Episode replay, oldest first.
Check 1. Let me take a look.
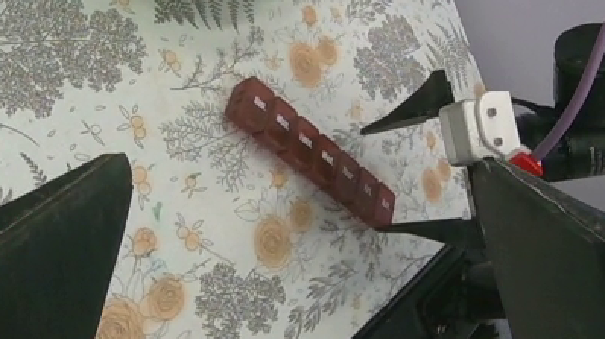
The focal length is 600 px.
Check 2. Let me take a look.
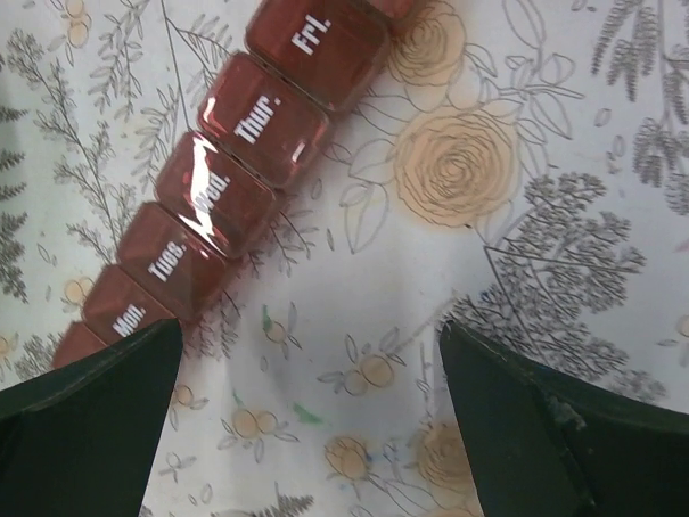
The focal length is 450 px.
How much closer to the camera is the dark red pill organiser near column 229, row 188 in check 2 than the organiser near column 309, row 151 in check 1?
352 mm

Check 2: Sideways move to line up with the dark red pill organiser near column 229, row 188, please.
left 27 mm

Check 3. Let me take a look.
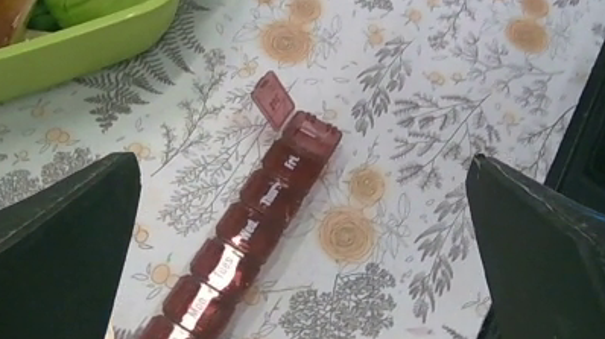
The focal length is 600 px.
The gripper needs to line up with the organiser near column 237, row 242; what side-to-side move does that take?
left 45 mm

